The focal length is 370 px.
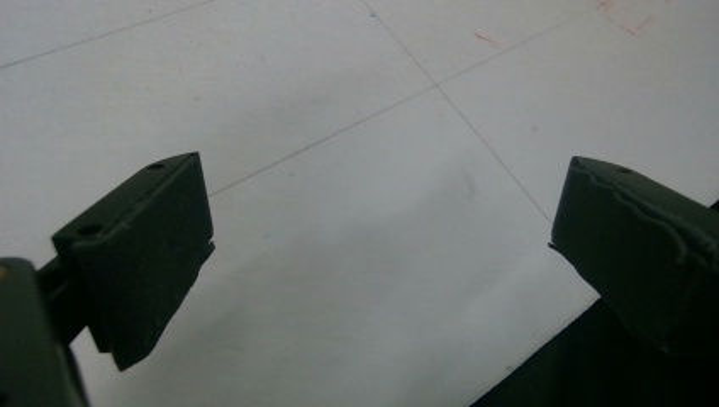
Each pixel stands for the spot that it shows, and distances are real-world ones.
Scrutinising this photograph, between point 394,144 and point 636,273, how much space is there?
0.333 feet

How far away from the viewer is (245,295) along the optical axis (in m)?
0.124

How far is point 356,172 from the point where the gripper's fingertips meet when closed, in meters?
0.040

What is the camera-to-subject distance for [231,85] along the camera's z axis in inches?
6.17

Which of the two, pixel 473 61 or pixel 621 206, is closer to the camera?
pixel 621 206

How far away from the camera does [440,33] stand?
7.11 inches

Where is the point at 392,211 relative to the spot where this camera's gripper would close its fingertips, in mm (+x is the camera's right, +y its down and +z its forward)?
(8, 7, 34)

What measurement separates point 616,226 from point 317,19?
0.516 feet

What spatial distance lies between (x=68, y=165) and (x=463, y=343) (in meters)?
0.157

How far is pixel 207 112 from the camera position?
0.150 meters

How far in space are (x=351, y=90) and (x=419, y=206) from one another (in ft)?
0.197

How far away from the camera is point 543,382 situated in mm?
123

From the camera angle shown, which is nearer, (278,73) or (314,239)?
(314,239)

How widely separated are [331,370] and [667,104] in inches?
7.81

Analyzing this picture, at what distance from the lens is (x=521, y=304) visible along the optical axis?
0.437 ft

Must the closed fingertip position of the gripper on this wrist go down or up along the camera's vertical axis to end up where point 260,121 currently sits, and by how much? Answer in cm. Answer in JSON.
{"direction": "up", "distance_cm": 2.9}

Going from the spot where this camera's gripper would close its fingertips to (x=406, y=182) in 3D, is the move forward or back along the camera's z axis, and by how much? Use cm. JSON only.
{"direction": "forward", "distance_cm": 4.0}

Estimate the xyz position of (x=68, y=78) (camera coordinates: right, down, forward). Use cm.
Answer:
(-11.9, -5.1, 14.9)

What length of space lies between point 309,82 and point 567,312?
13.8cm

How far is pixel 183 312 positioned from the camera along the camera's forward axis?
0.120 m

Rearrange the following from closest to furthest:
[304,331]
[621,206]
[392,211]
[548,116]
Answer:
[621,206], [304,331], [392,211], [548,116]

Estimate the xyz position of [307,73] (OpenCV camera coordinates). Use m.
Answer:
(-0.023, -0.058, 0.164)

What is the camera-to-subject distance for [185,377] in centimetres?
11.3

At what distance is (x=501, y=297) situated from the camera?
13.3cm

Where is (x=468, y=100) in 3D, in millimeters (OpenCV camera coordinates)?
(49, -47, 166)

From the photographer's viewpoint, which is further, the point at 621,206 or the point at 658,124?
the point at 658,124

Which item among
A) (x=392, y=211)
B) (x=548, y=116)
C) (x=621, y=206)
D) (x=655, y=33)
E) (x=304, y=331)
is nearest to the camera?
(x=621, y=206)
